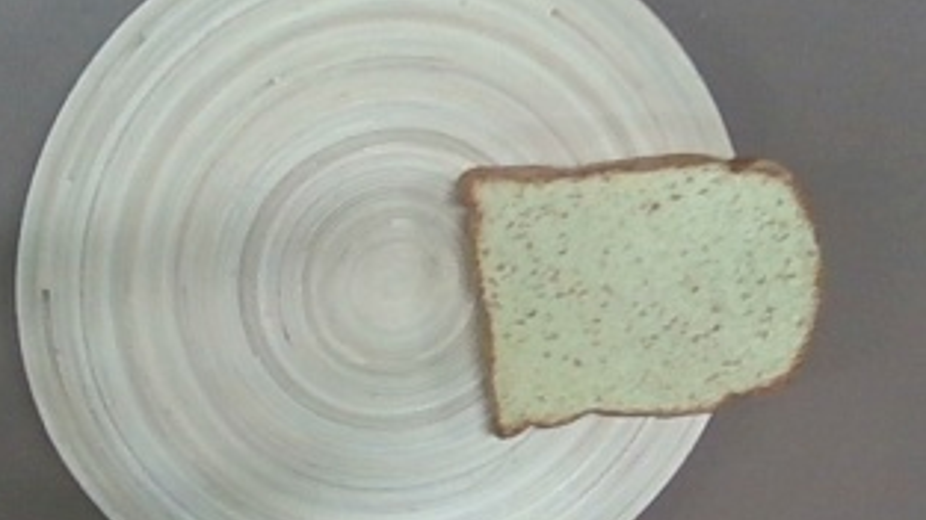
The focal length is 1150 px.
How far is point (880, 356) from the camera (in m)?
0.57
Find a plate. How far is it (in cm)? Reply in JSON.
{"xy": [247, 305], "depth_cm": 47.9}
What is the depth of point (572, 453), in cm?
52.0
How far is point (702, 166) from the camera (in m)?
0.46
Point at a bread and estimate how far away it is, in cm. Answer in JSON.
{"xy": [643, 285], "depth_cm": 47.6}
